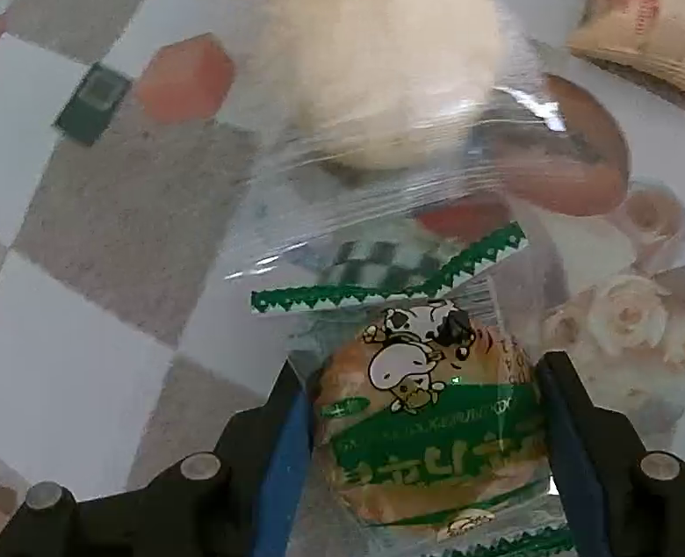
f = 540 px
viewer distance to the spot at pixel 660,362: 4 inches
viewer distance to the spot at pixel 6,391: 5 inches
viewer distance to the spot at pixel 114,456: 5 inches
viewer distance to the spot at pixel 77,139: 5 inches
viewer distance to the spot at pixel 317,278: 5 inches
